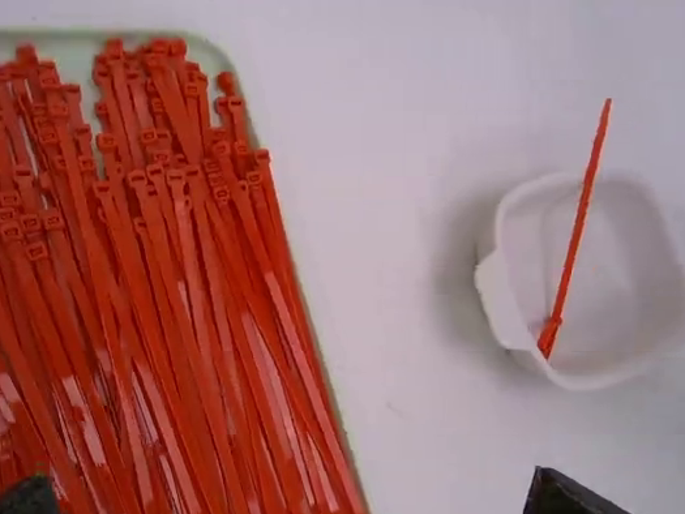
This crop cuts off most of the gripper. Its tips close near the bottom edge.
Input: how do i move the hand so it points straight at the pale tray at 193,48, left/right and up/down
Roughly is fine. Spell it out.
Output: left: six centimetres, then up: eight centimetres
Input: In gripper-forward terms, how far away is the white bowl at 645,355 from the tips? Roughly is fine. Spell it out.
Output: twenty-four centimetres
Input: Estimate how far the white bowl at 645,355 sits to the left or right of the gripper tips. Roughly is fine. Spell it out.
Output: right: twenty-five centimetres
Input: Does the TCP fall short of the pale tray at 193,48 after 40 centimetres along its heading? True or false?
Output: false
